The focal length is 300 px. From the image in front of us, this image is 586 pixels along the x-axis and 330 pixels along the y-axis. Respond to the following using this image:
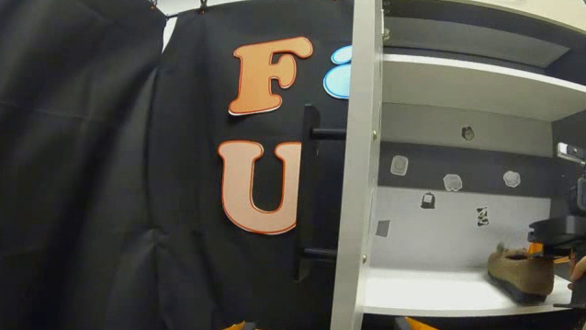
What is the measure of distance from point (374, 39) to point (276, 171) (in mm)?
789

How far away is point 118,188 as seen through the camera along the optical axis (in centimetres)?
82.7

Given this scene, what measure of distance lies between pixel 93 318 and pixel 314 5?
58.46 inches

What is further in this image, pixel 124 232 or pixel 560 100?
pixel 124 232

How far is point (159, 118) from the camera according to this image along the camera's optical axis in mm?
1002

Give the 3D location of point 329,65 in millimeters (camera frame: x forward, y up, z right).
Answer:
(976, 399, 119)

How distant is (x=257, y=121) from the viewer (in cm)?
99.7

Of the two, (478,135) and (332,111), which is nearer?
(478,135)

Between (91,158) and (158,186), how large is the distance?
27.9 cm

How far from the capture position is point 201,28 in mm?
1120

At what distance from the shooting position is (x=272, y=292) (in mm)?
929

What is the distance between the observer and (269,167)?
96.8 cm

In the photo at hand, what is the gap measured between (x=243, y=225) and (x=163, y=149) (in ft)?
1.391

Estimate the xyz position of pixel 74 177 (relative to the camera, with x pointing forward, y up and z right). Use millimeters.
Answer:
(674, -21, -630)

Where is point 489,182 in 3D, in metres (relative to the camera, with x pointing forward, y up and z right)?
(0.669, -0.043, 0.530)

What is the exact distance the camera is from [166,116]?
101.3 centimetres

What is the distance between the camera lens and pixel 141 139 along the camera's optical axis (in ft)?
3.075

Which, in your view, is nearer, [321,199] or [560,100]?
[560,100]

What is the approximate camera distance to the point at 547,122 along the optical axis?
0.635 meters

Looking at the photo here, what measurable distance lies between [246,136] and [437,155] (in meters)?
0.617

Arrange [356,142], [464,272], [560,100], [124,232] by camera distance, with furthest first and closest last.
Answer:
[124,232]
[464,272]
[560,100]
[356,142]

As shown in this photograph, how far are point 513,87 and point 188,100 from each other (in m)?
1.029

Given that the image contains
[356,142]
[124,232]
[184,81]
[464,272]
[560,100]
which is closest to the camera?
[356,142]
